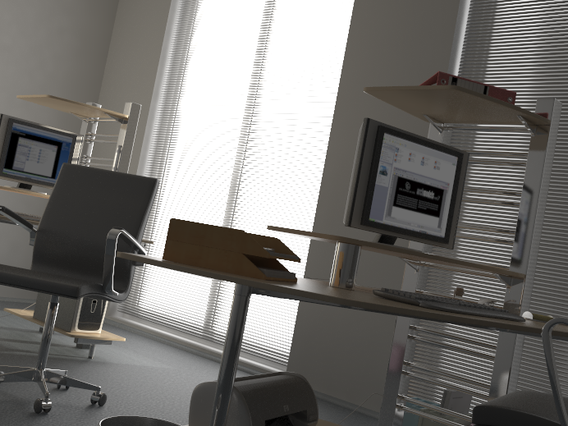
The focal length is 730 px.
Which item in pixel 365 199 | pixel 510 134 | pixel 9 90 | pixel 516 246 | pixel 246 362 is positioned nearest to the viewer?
pixel 365 199

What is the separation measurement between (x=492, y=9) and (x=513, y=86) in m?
0.49

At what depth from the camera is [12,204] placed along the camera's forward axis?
20.1ft

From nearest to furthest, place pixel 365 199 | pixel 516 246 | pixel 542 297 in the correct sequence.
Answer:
pixel 365 199
pixel 516 246
pixel 542 297

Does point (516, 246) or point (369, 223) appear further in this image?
point (516, 246)

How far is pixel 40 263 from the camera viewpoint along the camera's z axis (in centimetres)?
348

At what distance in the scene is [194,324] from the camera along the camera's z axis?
545 cm

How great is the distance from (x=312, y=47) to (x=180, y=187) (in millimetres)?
1600

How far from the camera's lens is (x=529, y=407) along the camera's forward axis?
173 centimetres

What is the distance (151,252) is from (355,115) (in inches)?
91.6

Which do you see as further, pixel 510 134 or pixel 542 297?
pixel 510 134

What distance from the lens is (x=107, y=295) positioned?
126 inches

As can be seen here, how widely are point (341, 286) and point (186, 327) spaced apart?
3.30 meters

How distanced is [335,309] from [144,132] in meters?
2.53

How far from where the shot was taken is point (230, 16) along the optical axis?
220 inches

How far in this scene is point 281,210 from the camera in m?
5.05

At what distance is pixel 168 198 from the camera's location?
5950mm

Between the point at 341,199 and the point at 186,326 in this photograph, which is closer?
the point at 341,199

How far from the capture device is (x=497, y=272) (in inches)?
101

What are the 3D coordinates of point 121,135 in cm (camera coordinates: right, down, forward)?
(-103, -49, 466)

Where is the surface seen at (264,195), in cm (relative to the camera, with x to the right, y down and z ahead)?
(-13, -12, 501)

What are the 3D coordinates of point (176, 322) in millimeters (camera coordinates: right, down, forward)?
(-816, 828, 5591)

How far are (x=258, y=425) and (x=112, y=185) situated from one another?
6.23ft
